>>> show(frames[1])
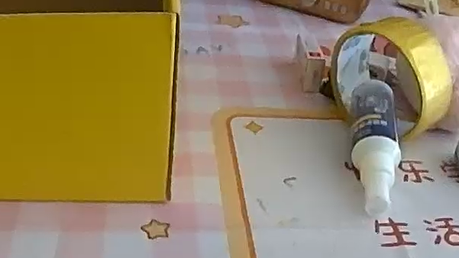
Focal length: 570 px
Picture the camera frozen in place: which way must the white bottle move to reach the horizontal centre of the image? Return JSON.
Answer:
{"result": "left"}
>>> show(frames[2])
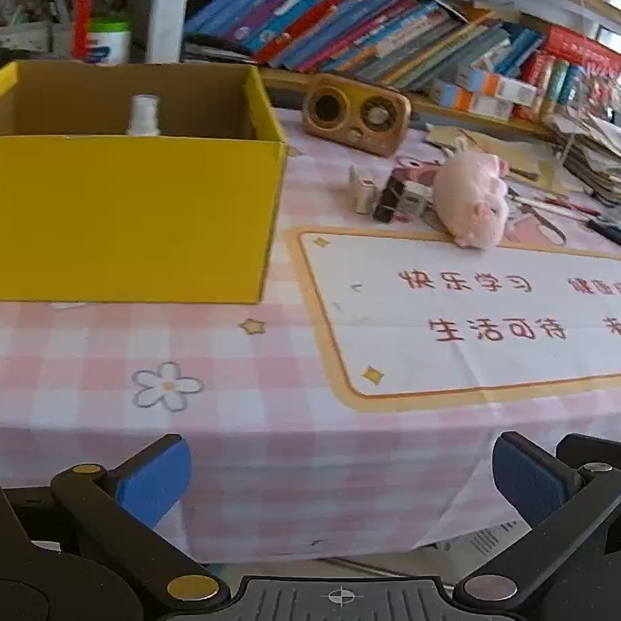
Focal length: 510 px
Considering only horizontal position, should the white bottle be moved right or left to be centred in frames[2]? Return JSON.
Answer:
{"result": "right"}
